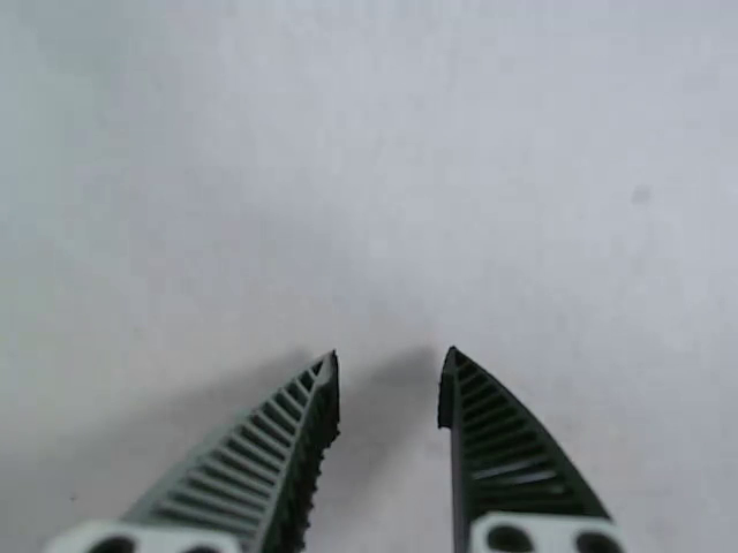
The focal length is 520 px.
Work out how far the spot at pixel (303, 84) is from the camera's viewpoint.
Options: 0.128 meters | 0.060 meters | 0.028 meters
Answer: 0.128 meters
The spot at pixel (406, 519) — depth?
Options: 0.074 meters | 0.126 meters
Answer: 0.126 meters
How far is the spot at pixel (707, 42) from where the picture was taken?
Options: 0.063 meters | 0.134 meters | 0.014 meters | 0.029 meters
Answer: 0.134 meters
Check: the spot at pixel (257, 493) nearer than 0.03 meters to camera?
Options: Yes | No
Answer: No
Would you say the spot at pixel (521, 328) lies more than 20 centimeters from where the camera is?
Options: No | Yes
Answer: No
